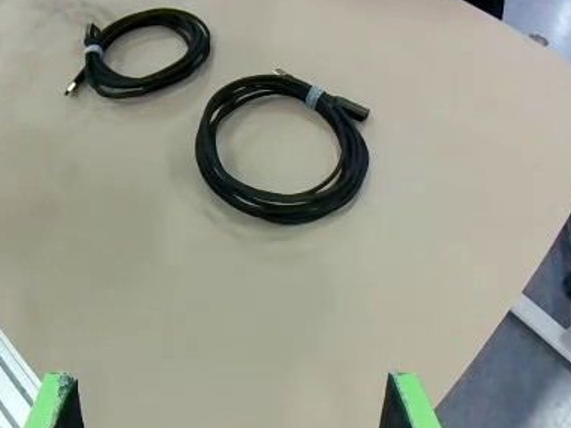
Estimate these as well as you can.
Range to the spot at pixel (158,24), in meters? 0.576 metres
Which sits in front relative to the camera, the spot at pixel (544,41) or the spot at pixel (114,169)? The spot at pixel (114,169)
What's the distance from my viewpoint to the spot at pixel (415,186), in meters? 0.454 metres
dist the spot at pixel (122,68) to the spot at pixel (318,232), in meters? 0.282 metres
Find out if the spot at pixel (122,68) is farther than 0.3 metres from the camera Yes
